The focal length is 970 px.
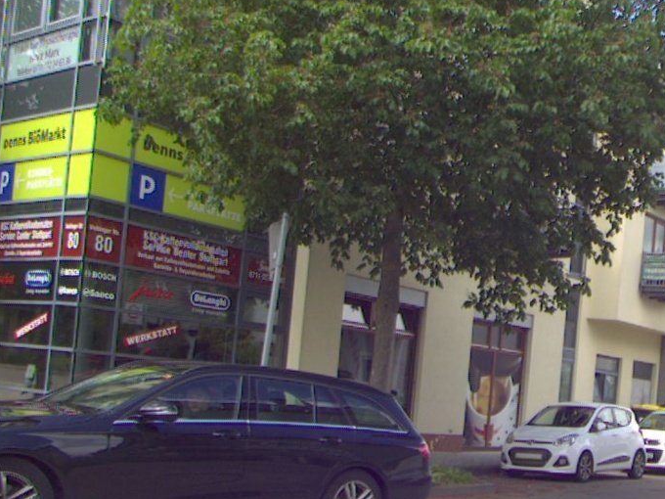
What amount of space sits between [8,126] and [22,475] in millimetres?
11353

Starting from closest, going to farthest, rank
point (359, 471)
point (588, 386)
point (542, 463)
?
point (359, 471)
point (542, 463)
point (588, 386)

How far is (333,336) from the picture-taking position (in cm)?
1820

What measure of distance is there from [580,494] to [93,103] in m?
9.42

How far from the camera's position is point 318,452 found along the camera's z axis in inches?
327

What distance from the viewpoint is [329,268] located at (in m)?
18.1

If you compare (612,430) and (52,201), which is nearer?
(52,201)

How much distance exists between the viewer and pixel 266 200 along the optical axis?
12.9m

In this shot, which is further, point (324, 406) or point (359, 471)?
point (324, 406)

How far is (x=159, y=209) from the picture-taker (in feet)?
52.9

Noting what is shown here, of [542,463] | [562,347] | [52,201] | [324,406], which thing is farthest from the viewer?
[562,347]

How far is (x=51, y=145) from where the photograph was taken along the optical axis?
16.2 m

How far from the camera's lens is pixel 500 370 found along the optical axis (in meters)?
22.2

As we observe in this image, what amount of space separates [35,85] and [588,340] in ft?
54.7

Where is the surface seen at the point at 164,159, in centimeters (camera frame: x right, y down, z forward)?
(-252, -129, 1622)

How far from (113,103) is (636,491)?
10.1m

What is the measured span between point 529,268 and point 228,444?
782cm

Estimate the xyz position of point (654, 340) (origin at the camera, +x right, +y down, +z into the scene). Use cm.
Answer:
(1053, 278, 3038)

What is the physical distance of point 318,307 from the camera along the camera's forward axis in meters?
17.9

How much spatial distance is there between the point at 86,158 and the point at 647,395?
2107 centimetres

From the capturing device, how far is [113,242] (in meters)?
15.5

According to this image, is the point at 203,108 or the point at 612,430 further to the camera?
the point at 612,430

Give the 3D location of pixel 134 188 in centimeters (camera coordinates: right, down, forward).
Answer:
(-291, -84, 1578)
